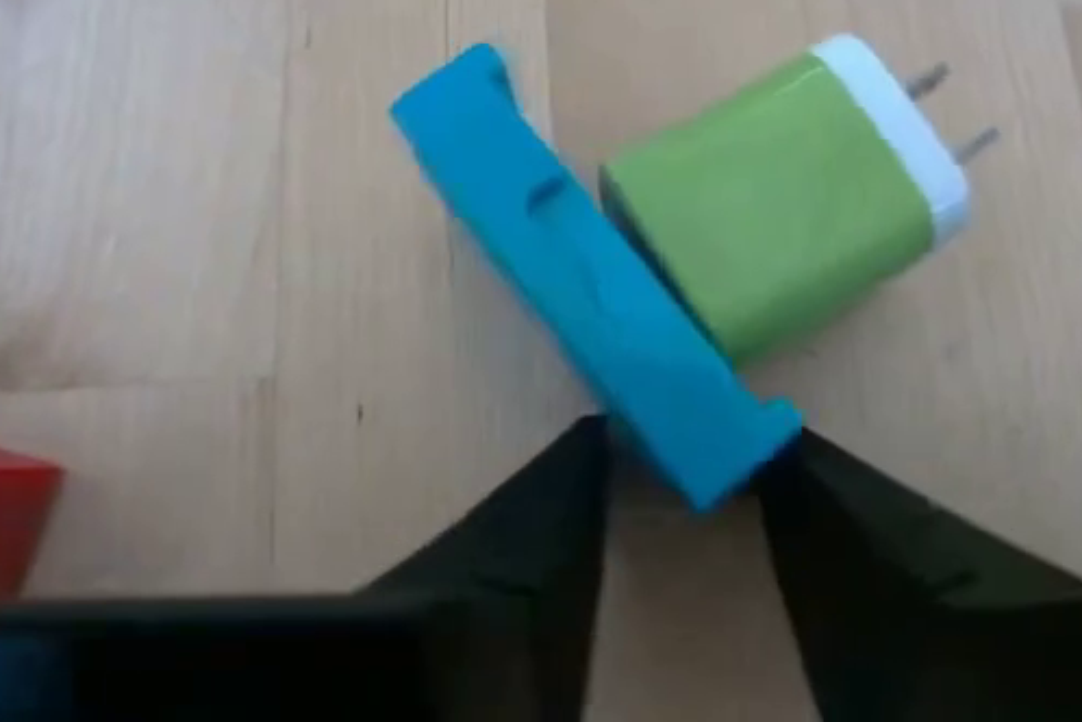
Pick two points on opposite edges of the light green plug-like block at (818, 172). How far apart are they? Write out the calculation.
Physical size ≈ 3.7 cm
Edges: (666, 275), (917, 107)
Size in pixels = √((917 - 666)² + (275 - 107)²) = 302 px
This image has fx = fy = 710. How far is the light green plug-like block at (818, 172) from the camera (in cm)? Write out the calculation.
Depth = focal length × physical size / size in pixels = 710 × 3.7 / 302 = 8.7 cm
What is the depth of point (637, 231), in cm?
8.6
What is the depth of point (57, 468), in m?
0.109
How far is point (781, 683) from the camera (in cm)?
10.4
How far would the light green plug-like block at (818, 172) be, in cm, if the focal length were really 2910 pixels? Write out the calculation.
Depth = focal length × physical size / size in pixels = 2910 × 3.7 / 302 = 35.7 cm
